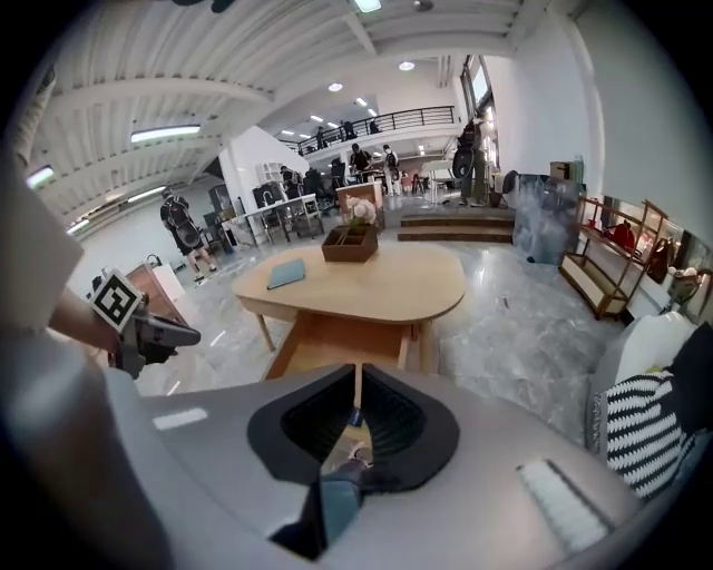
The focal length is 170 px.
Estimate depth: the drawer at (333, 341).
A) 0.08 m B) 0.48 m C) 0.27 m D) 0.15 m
B
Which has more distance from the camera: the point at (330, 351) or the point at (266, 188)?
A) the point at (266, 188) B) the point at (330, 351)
A
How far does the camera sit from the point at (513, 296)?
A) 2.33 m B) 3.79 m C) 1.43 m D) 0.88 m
D
